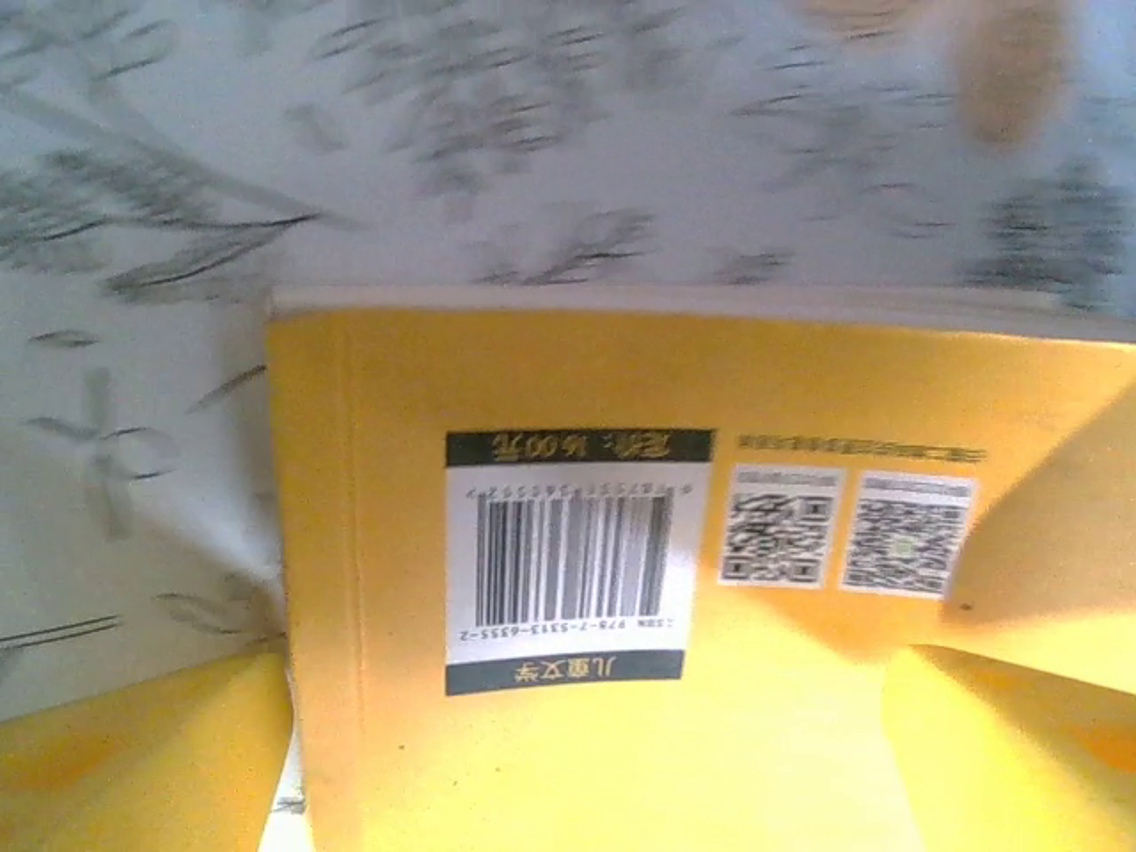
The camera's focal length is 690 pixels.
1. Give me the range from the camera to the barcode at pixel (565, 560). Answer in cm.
~9.4 centimeters
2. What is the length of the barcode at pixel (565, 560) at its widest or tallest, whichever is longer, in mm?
~26 millimeters
